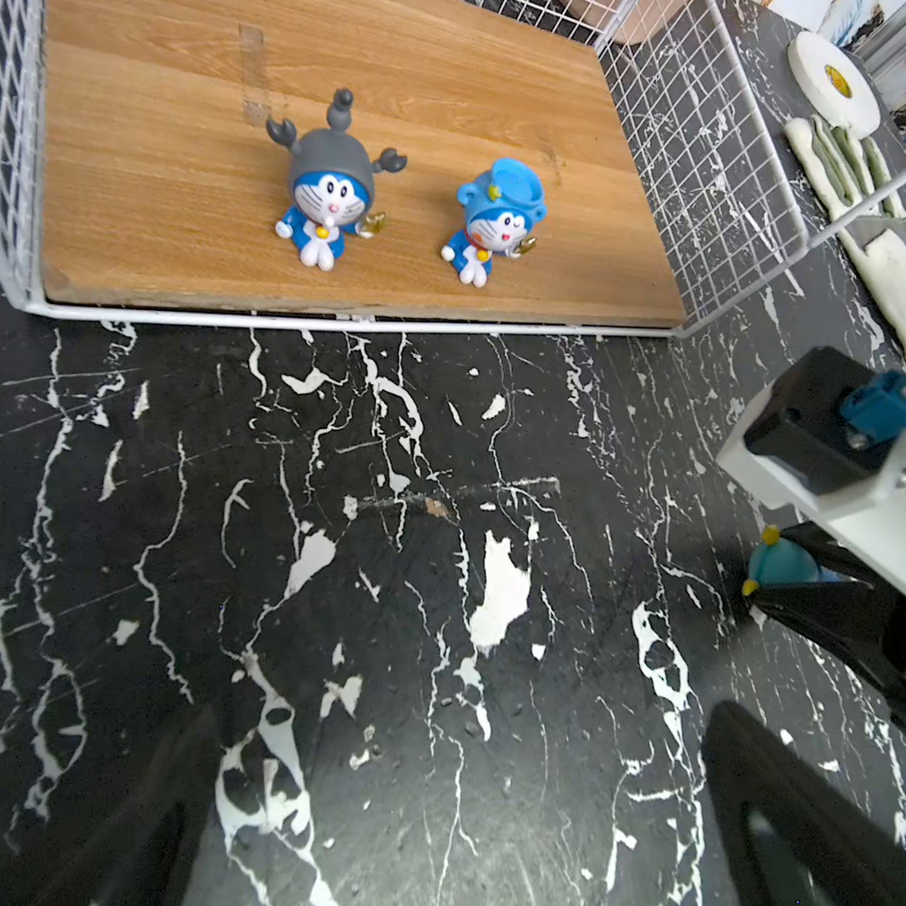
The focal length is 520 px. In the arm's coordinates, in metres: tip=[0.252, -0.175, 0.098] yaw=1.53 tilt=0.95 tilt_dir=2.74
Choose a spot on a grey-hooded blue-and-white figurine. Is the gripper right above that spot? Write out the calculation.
Grey-hooded blue-and-white figurine: at (333, 172)
Where the gripper would land: (344, 706)
Offset right in the picture ≈ -0.030 m
Offset up in the picture ≈ 0.149 m
Picture right, in the arm's axes = (cos(yaw), sin(yaw)) = (cos(1.53), sin(1.53)) = (0.041, 0.999)
Picture up, in the arm's axes = (-sin(yaw), cos(yaw)) = (-0.999, 0.041)
Move = offset right · picture right + offset up · picture up = -0.030 · (0.041, 0.999) + 0.149 · (-0.999, 0.041) = (-0.150, -0.024) m
Goal = tip + move = (0.252, -0.175) + (-0.150, -0.024) = (0.102, -0.199) m
Distance to move = √((-0.150)² + (-0.024)²) = 0.152 m
Lined up (within 0.02 m)? 0.152 ≥ 0.02, so no
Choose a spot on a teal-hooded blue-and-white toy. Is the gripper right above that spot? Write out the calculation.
Teal-hooded blue-and-white toy: at (503, 205)
Where the gripper would land: (344, 706)
Offset right in the picture ≈ 0.031 m
Offset up in the picture ≈ 0.161 m
Picture right, in the arm's axes = (cos(yaw), sin(yaw)) = (cos(1.53), sin(1.53)) = (0.041, 0.999)
Picture up, in the arm's axes = (-sin(yaw), cos(yaw)) = (-0.999, 0.041)
Move = offset right · picture right + offset up · picture up = 0.031 · (0.041, 0.999) + 0.161 · (-0.999, 0.041) = (-0.160, 0.038) m
Goal = tip + move = (0.252, -0.175) + (-0.160, 0.038) = (0.092, -0.137) m
Distance to move = √((-0.160)² + 0.038²) = 0.164 m
Lined up (within 0.02 m)? 0.164 ≥ 0.02, so no
